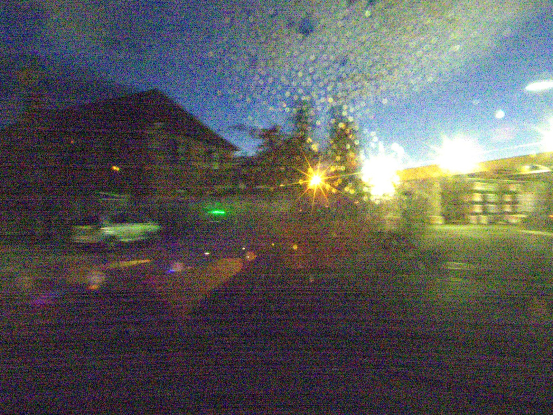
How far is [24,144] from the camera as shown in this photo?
2599 cm

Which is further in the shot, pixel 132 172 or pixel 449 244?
pixel 132 172

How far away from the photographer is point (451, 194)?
185 ft

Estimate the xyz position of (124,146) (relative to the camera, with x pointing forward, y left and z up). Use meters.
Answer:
(21.53, 9.49, 3.68)

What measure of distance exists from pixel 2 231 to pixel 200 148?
17010 millimetres

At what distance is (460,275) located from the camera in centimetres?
812

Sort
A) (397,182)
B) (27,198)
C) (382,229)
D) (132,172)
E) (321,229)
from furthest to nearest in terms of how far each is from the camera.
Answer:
(397,182) > (27,198) > (132,172) > (382,229) > (321,229)

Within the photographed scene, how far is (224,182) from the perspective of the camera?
28405 mm

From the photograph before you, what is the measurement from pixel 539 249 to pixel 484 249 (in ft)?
5.28

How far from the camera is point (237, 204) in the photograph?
53.4ft

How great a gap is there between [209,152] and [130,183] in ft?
23.8

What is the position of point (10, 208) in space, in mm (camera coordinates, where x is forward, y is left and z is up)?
(27130, 20841, -68)

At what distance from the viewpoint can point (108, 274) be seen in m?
9.16

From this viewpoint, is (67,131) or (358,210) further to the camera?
(67,131)

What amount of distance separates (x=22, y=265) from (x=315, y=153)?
1022 centimetres

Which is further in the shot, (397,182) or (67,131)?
(397,182)

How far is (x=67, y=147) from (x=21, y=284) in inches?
732

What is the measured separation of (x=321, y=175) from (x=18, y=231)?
1049 inches

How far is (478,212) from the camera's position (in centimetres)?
4985

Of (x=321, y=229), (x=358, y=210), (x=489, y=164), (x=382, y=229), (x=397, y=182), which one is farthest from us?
(x=397, y=182)

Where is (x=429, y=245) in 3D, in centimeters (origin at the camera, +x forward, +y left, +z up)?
(1298, -594, -142)

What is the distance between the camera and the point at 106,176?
22.3 metres

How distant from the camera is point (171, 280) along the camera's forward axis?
808 cm
